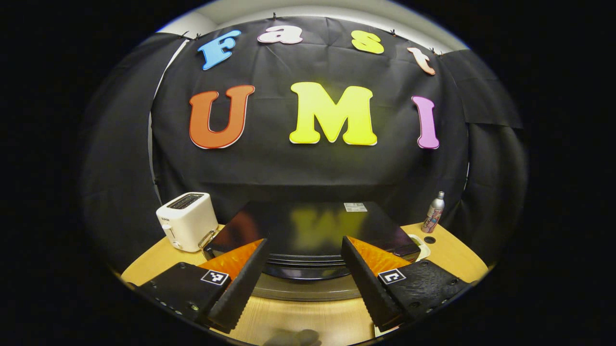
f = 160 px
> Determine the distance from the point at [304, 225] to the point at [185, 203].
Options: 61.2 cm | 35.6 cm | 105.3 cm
35.6 cm
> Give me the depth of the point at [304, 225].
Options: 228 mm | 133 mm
228 mm
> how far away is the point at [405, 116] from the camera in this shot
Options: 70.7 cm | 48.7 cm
48.7 cm
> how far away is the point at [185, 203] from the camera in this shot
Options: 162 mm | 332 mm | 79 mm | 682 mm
332 mm
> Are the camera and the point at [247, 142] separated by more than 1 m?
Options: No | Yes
No
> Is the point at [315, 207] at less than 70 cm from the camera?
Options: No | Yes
Yes
